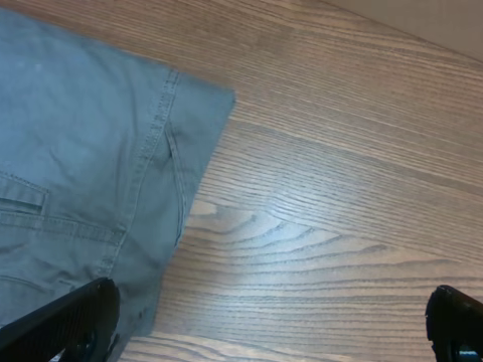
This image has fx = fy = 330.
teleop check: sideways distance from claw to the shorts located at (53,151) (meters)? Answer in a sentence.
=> The left/right gap between the gripper fingers and the shorts located at (53,151) measures 0.175 m to the left.
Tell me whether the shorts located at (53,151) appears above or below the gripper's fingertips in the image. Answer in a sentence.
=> The shorts located at (53,151) appears above the gripper's fingertips in the image.
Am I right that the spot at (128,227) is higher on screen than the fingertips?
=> Yes.
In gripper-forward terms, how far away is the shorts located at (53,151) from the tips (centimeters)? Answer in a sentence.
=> The shorts located at (53,151) lies ahead of the gripper tips, along the gripper axis, by 16.9 cm.
